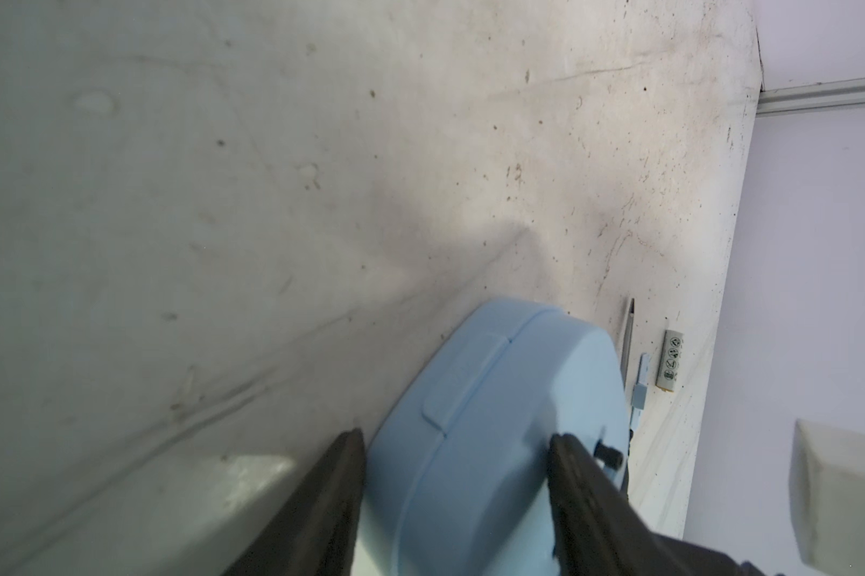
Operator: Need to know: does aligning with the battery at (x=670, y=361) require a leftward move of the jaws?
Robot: no
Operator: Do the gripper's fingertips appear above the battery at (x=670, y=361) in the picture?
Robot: no
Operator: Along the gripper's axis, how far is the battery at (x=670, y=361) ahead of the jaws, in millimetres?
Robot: about 178 mm
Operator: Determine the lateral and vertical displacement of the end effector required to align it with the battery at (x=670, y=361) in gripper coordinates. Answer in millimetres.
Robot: right 183 mm, then down 137 mm
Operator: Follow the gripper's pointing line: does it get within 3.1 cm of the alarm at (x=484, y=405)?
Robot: yes
